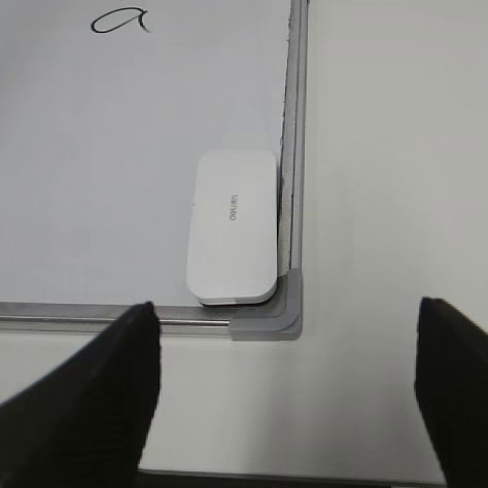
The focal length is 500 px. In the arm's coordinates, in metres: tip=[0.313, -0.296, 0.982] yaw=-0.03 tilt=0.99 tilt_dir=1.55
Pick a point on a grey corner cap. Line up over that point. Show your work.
Grey corner cap: at (273, 321)
Spot straight below the gripper: (285, 462)
Offset right in the image ≈ -0.008 m
Offset up in the image ≈ 0.086 m
Image right, in the arm's axes = (cos(yaw), sin(yaw)) = (cos(-0.03), sin(-0.03)) = (1.000, -0.030)
Image up, in the arm's axes = (-sin(yaw), cos(yaw)) = (0.030, 1.000)
Move = offset right * image right + offset up * image up = -0.008 * (1.000, -0.030) + 0.086 * (0.030, 1.000) = (-0.005, 0.086) m
Target = tip + move = (0.313, -0.296) + (-0.005, 0.086) = (0.308, -0.210) m
Length of the move = sqrt((-0.005)^2 + 0.086^2) = 0.086 m
Lined up before the move (within 0.02 m)? 0.086 >= 0.02, so no
